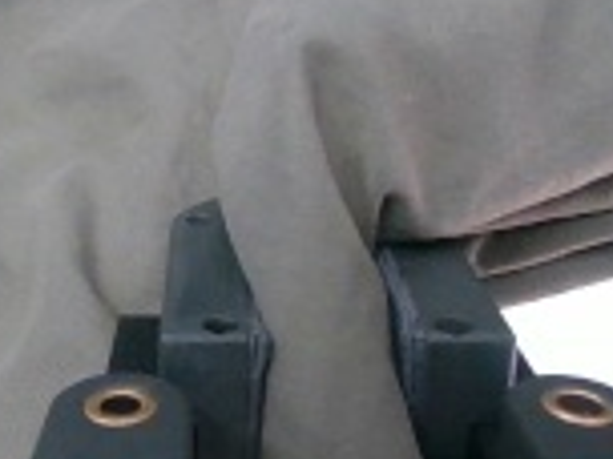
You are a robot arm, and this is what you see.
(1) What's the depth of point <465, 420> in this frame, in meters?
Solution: 0.078 meters
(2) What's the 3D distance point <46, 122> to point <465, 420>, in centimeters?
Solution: 10.1 centimeters
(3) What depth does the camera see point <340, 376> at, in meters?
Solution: 0.079 meters
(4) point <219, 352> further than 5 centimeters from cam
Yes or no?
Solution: yes
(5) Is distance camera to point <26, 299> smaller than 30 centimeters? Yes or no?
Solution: yes
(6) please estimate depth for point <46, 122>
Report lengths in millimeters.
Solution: 151 millimeters
